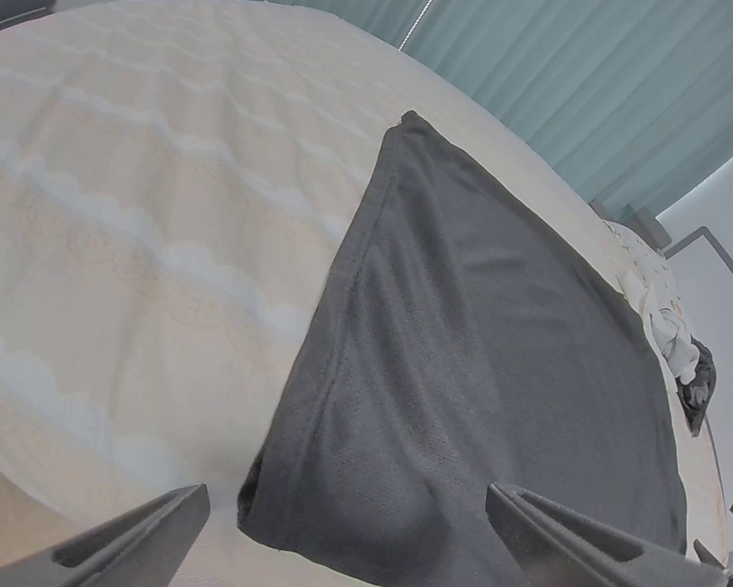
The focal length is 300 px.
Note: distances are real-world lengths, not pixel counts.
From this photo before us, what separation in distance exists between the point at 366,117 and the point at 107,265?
0.312 meters

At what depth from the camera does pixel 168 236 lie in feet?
0.399

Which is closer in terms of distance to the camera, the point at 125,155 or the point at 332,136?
the point at 125,155

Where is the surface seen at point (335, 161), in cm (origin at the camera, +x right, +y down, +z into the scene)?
(-2.3, -10.4, 23.3)

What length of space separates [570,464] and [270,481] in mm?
216

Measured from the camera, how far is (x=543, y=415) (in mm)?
186

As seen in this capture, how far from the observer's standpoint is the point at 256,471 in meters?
0.089

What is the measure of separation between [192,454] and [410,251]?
0.164m

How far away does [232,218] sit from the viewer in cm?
14.7

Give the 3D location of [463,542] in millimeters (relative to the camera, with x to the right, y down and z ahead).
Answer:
(48, 114, 110)

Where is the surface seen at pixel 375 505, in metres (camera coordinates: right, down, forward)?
(0.005, 0.082, 0.100)

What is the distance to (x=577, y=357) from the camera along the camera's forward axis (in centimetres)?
26.4

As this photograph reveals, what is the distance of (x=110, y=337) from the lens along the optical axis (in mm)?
87

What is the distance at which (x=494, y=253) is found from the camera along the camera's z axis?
27.0cm

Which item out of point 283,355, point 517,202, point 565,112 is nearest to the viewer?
point 283,355

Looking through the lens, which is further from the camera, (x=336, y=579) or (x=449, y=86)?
(x=449, y=86)

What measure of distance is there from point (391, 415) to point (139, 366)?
10.1cm

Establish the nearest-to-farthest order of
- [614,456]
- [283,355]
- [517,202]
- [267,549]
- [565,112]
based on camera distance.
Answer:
[267,549]
[283,355]
[614,456]
[517,202]
[565,112]

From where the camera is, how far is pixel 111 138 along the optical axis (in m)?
0.137

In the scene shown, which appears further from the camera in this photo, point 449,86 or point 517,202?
point 449,86

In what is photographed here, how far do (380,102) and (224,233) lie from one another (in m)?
0.360

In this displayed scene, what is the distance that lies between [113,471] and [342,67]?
1.845 feet

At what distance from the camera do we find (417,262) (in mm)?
194
